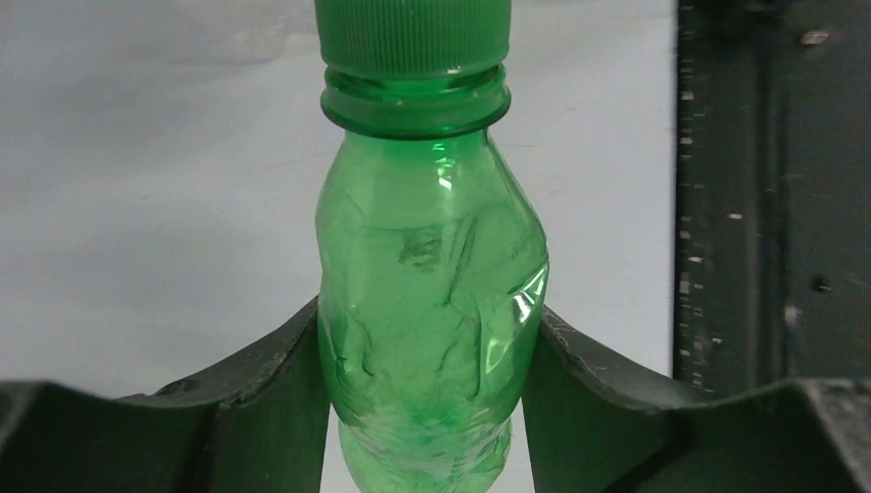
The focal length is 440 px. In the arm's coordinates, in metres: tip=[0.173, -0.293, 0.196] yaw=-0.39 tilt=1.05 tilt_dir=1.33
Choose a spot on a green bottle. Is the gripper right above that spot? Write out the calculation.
Green bottle: at (432, 257)
Going straight down, the gripper lands at: (431, 299)
Offset right in the picture ≈ 0.018 m
Offset up in the picture ≈ 0.005 m
Picture right, in the arm's axes = (cos(yaw), sin(yaw)) = (cos(-0.39), sin(-0.39)) = (0.925, -0.380)
Picture up, in the arm's axes = (-sin(yaw), cos(yaw)) = (0.380, 0.925)
Move = offset right * picture right + offset up * picture up = 0.018 * (0.925, -0.380) + 0.005 * (0.380, 0.925) = (0.019, -0.002) m
New position = tip + move = (0.173, -0.293) + (0.019, -0.002) = (0.192, -0.295) m
Length of the move = sqrt(0.019^2 + (-0.002)^2) = 0.019 m
Lined up (within 0.02 m)? 0.019 < 0.02, so yes
